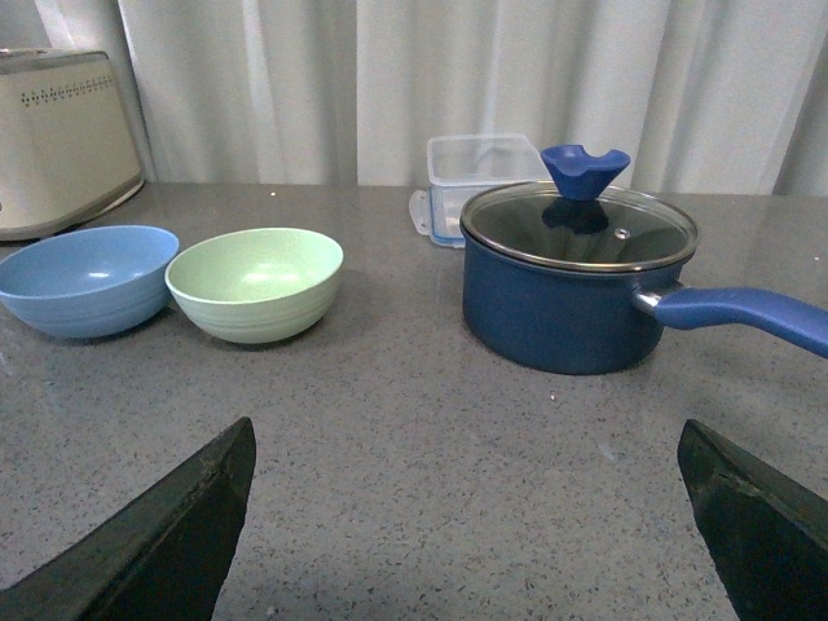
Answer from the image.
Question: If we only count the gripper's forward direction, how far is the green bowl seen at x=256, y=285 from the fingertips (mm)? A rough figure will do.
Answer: ~325 millimetres

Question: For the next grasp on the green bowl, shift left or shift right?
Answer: Left

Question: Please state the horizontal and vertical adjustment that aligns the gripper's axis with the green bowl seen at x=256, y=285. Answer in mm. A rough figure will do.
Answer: Left by 146 millimetres / down by 131 millimetres

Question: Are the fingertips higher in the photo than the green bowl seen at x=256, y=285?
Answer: No

